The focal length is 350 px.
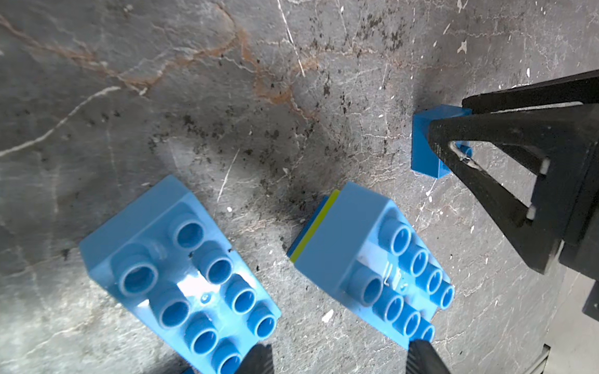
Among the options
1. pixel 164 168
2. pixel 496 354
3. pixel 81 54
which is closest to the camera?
pixel 81 54

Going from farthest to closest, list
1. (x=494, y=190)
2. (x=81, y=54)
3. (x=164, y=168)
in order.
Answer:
1. (x=494, y=190)
2. (x=164, y=168)
3. (x=81, y=54)

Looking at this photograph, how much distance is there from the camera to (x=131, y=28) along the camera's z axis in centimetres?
10.2

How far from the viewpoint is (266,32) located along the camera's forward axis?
12.5 centimetres

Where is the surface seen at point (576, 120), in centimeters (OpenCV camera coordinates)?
(9.9, -2.2, 11.2)

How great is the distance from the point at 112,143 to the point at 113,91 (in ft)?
0.047

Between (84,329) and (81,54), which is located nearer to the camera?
(81,54)

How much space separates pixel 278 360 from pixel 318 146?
0.328 feet

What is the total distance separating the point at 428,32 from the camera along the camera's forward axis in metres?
0.177

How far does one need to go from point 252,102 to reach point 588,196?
0.126m

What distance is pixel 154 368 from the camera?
0.138 metres

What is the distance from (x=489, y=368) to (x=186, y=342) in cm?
41.6

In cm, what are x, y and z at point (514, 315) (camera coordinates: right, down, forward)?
(27.1, 15.1, 41.7)

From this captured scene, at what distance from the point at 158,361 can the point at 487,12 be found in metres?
0.246

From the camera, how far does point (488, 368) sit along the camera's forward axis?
399 mm

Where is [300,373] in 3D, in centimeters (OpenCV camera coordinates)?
(0.2, 9.1, 18.9)

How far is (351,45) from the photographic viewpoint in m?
0.149

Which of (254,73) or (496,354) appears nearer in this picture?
(254,73)

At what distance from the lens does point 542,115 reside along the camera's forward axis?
0.411 feet

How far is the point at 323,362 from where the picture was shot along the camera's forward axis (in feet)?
0.650

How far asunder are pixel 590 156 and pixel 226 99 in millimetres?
128

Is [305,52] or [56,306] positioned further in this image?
[305,52]

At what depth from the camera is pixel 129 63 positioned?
10.4cm
